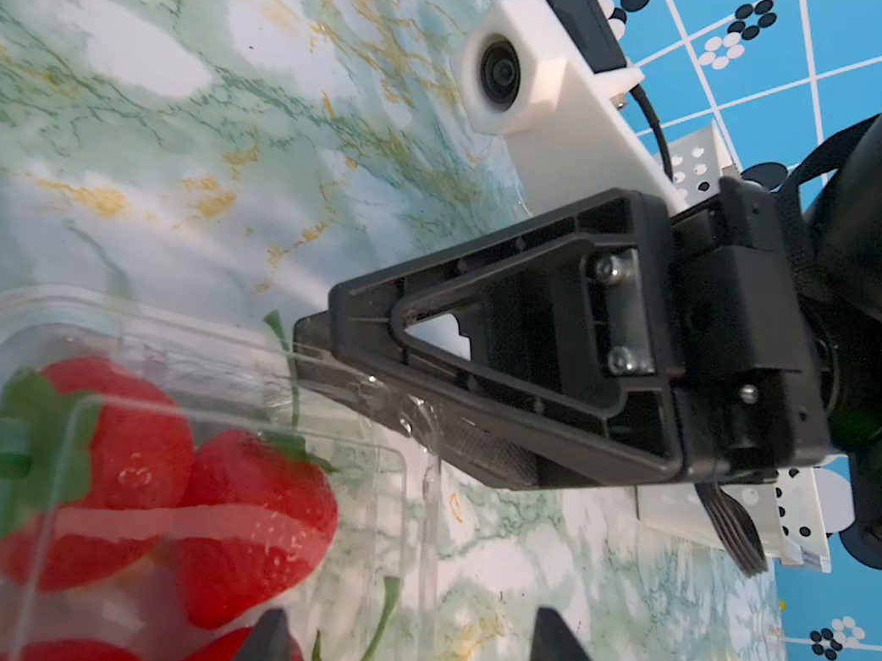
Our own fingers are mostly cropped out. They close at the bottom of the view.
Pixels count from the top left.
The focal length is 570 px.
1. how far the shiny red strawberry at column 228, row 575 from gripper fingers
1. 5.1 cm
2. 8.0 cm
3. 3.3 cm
1
